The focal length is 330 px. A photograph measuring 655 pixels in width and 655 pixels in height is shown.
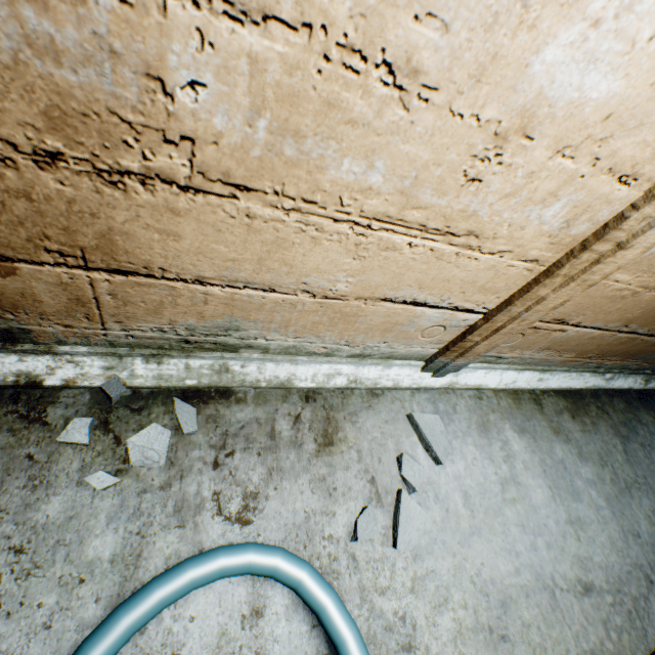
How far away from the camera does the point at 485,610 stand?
4.52 feet

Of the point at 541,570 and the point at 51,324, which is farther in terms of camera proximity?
the point at 541,570

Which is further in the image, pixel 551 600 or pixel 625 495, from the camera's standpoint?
pixel 625 495

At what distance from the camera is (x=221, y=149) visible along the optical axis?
2.19 ft

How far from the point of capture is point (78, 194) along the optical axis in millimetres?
706

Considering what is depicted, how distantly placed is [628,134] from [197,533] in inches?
67.6

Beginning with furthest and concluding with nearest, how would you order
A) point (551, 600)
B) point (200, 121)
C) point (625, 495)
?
point (625, 495), point (551, 600), point (200, 121)

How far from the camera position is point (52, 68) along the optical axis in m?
0.52

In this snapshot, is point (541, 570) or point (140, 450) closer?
point (140, 450)

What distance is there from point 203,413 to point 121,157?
102 cm

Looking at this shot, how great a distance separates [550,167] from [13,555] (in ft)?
6.07

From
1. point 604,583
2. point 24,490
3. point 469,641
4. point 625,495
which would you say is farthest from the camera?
point 625,495

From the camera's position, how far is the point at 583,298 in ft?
4.70

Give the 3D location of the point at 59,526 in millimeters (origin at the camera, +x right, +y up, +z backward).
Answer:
(-854, -635, -1045)

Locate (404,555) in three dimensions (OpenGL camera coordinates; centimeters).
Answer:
(32, -96, -138)

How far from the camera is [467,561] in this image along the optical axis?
146 centimetres

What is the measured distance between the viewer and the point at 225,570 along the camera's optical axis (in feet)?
3.49

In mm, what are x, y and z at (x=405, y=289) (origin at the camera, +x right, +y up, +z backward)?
(282, 138, -1180)

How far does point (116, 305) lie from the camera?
3.37 feet

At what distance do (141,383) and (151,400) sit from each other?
8 centimetres

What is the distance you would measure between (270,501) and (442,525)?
0.81m

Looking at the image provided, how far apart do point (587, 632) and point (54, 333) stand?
2534 millimetres

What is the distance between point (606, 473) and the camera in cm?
207
